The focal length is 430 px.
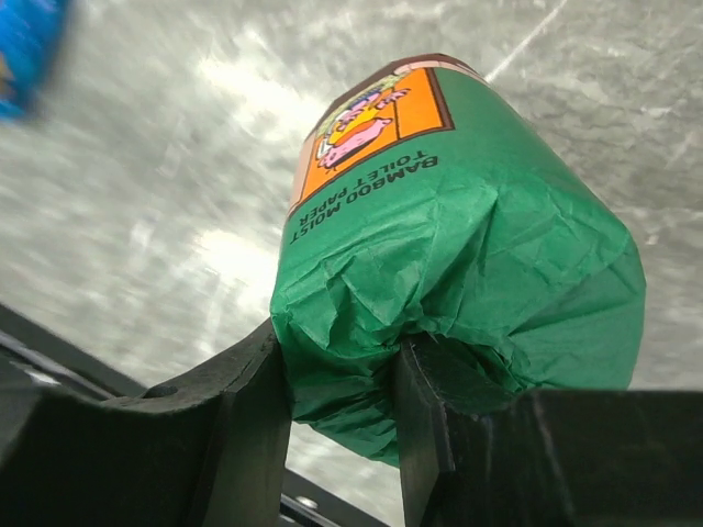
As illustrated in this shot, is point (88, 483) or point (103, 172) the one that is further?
point (103, 172)

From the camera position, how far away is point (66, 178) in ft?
1.142

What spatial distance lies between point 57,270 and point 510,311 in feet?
1.263

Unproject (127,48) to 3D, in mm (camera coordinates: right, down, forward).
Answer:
(-179, -164, 329)

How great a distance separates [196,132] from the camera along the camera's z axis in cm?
32.7

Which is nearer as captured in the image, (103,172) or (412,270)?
(412,270)

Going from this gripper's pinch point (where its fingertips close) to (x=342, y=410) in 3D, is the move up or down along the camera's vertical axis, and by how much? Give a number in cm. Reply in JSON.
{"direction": "down", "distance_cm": 2.4}

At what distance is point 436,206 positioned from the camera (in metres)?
0.092

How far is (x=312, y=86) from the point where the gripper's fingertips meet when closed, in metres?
0.218

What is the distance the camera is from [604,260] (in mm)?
98

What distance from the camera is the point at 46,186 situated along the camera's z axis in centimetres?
35.1

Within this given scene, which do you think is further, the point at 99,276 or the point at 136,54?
the point at 99,276

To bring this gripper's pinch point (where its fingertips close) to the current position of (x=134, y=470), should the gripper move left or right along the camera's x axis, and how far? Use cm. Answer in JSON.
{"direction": "left", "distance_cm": 2.0}

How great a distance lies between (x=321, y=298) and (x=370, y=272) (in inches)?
0.51

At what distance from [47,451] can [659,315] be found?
343mm

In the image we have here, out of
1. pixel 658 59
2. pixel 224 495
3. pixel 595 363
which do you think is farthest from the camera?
pixel 658 59

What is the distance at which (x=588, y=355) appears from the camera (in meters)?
0.115

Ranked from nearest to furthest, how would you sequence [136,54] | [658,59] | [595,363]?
1. [595,363]
2. [658,59]
3. [136,54]

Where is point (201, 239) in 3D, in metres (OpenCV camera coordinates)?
(-0.123, -0.017, 0.335)

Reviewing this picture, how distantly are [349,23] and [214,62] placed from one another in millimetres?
104

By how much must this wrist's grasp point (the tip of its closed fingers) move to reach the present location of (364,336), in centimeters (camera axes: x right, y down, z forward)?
(0.6, 0.0, -4.5)

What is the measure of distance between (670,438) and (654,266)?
31.0cm

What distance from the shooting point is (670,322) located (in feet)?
0.949

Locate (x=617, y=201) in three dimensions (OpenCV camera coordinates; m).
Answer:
(0.173, -0.040, 0.287)

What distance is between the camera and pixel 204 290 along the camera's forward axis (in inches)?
13.33

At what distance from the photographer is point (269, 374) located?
0.099 meters

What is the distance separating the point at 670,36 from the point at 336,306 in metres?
0.309
